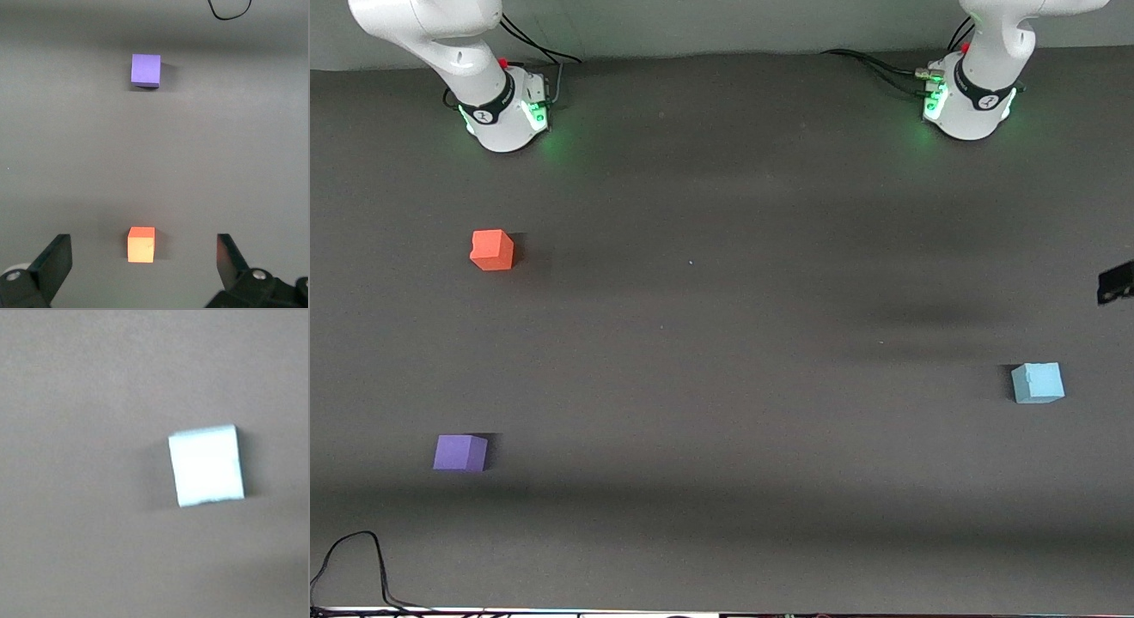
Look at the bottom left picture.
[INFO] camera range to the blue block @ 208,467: 41.7 cm.
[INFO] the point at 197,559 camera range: 48.5 cm.
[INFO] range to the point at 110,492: 49.2 cm.
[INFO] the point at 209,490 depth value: 41.8 cm.
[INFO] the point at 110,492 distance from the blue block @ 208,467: 12.1 cm.
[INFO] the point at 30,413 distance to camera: 49.6 cm.
